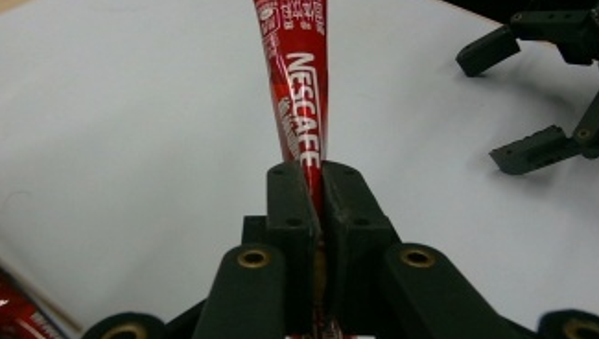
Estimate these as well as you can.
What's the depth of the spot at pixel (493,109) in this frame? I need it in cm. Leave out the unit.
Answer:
29.8
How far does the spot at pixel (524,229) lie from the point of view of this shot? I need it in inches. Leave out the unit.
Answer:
9.4
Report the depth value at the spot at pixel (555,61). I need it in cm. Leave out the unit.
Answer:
33.9
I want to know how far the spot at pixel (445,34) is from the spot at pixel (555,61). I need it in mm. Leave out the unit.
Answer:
91
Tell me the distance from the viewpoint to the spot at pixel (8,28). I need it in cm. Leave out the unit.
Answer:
31.9
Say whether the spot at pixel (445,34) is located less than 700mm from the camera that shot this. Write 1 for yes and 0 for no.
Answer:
1
